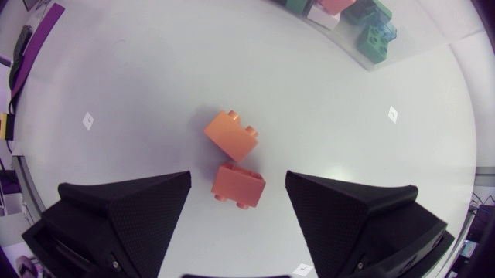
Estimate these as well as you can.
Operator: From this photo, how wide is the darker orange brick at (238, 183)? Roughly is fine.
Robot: From the image, the width of the darker orange brick at (238, 183) is estimated at 2 centimetres.
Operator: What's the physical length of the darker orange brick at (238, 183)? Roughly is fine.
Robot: The length of the darker orange brick at (238, 183) is about 3 centimetres.
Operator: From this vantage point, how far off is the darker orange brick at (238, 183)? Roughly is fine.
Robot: The camera sees the darker orange brick at (238, 183) at a depth of 11 centimetres.
